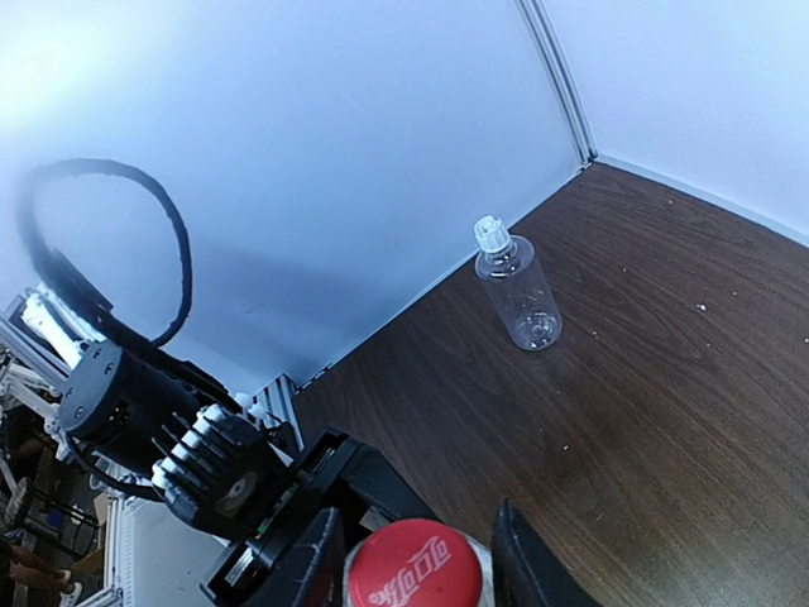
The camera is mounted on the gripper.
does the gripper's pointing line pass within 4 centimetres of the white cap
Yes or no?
No

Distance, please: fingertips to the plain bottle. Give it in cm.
37.4 centimetres

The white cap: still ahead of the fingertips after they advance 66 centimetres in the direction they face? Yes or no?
No

